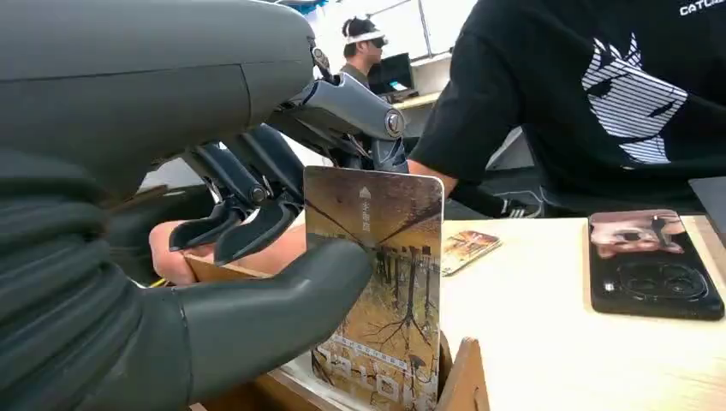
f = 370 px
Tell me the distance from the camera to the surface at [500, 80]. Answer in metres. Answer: 0.491
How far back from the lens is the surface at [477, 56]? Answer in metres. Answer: 0.492
